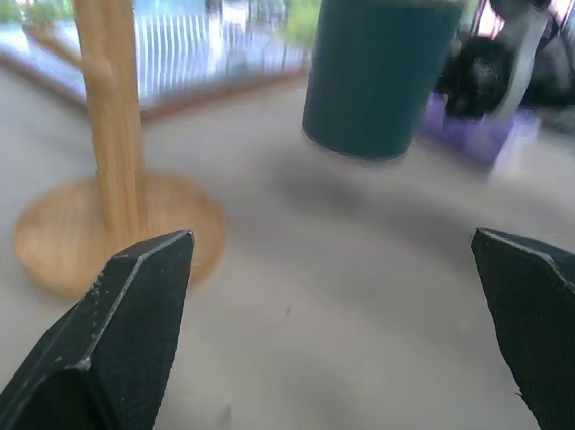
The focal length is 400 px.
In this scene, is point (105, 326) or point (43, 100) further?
point (43, 100)

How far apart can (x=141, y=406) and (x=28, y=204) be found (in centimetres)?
22.5

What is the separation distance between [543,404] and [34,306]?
0.21 m

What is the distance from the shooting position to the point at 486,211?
0.33 metres

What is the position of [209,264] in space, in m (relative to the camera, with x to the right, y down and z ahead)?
(-0.044, 0.028, 0.226)

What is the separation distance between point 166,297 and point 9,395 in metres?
0.03

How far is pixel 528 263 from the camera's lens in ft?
0.25

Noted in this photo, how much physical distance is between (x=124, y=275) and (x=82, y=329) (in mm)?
12

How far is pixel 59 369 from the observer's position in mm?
54

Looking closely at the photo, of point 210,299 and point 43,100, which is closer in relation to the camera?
point 210,299

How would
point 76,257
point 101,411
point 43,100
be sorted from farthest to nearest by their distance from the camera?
point 43,100 → point 76,257 → point 101,411

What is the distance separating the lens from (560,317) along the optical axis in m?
0.07

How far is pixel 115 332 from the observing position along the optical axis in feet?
0.20

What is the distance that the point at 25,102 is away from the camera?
37.1 centimetres

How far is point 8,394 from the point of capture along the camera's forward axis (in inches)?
2.19

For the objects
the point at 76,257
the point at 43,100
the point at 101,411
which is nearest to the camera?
the point at 101,411

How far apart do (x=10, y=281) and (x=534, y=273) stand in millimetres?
232

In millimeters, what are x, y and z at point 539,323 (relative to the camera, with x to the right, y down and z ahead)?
(47, 20, 72)

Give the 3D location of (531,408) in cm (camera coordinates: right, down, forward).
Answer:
(4.7, 3.8, 7.5)

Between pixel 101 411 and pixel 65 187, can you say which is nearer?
pixel 101 411

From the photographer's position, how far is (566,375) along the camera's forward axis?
64mm

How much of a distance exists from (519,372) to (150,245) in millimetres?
80

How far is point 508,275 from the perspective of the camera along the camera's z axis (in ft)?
0.27
